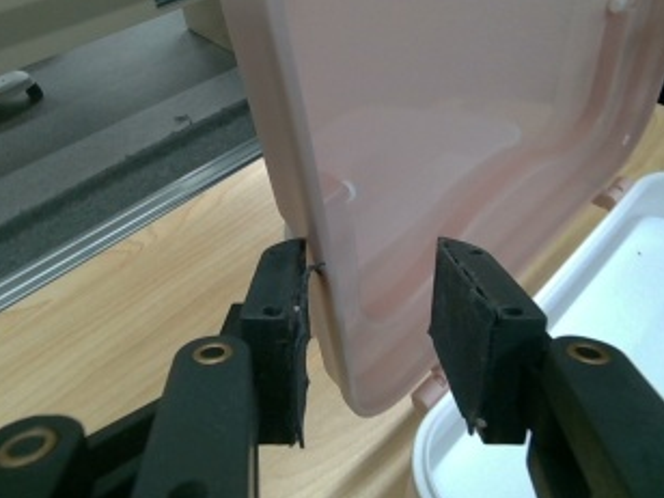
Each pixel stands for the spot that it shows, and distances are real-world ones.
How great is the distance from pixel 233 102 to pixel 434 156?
5.196 feet

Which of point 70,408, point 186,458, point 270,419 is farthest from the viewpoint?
point 70,408

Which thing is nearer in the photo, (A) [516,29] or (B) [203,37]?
(A) [516,29]

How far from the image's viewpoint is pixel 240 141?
4.901 feet

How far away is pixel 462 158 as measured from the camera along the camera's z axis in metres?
0.18

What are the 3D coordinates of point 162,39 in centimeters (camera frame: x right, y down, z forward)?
(-71.5, -88.3, 196.1)

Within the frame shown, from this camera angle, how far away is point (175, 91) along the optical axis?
66.49 inches

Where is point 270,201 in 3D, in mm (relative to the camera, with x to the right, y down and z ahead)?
(-56, -43, 425)

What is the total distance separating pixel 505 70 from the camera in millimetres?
183

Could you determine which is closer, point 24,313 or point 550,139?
point 550,139

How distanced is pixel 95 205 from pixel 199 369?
1.42m

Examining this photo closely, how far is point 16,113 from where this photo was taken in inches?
63.91

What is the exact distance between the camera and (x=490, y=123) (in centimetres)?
18.7

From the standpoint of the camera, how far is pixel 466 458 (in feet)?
0.90

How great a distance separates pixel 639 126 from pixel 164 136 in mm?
1485

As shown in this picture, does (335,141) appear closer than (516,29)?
Yes

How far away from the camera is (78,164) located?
1.43 meters

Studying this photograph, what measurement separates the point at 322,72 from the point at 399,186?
5.8cm

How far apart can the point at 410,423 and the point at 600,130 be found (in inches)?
7.67

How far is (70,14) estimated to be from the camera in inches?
48.41

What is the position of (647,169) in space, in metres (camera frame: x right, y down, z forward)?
(0.296, -0.075, 0.441)

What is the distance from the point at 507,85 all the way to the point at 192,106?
1600mm

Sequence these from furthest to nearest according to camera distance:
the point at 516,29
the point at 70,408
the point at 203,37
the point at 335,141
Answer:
the point at 203,37, the point at 70,408, the point at 516,29, the point at 335,141
